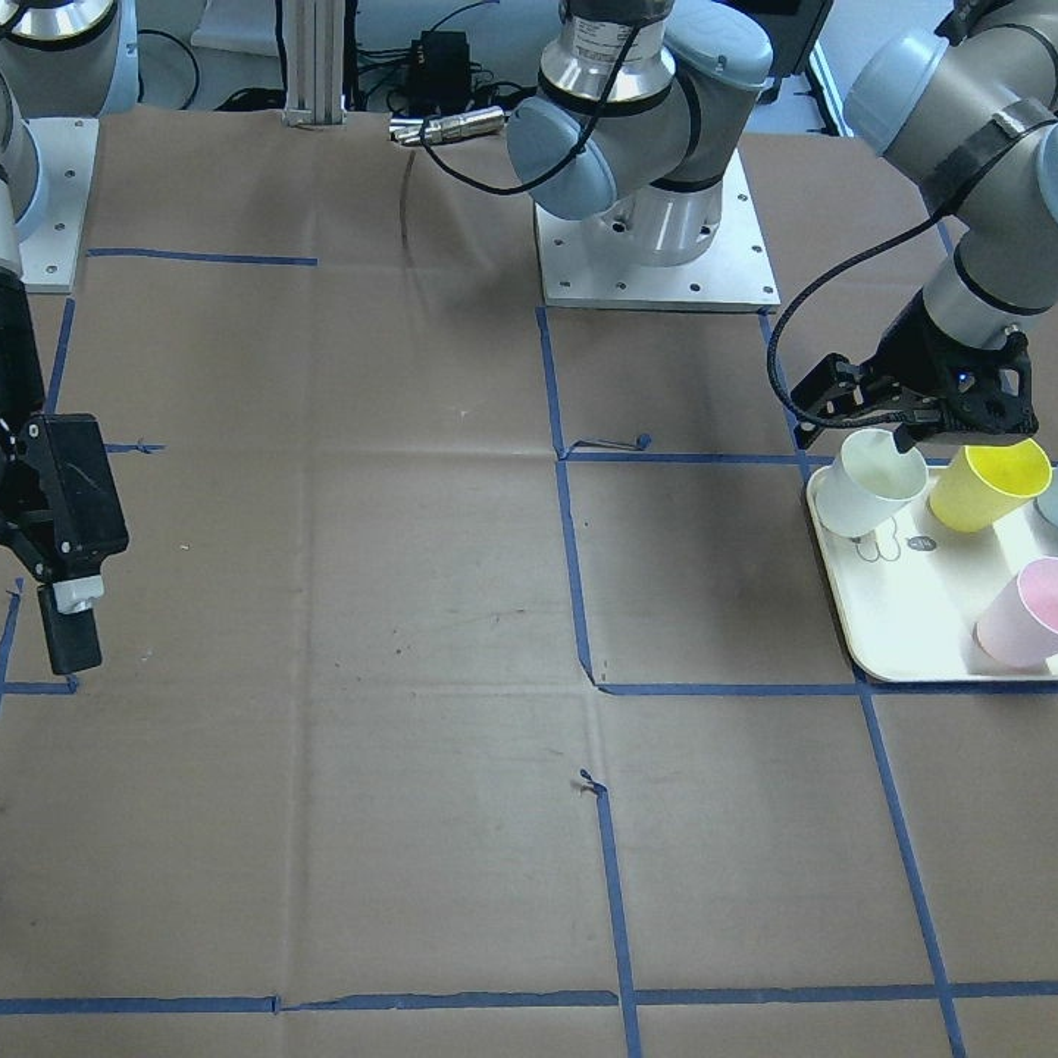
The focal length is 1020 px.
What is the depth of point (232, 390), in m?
1.000
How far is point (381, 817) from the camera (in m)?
0.802
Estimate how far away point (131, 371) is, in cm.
100.8
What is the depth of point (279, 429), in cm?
98.8
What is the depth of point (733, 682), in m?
0.877
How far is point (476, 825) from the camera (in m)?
0.803
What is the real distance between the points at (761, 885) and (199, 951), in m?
0.432
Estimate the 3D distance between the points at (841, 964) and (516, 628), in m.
0.355
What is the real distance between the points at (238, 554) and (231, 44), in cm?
179.5
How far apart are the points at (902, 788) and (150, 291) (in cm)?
83.5
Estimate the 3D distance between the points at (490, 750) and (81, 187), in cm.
75.2
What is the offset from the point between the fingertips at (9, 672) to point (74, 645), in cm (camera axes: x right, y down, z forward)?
4.0, -1.6, -3.8
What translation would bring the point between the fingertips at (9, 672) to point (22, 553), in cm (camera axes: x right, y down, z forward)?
1.8, -5.3, -3.4
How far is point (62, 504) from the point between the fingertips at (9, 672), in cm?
9.7
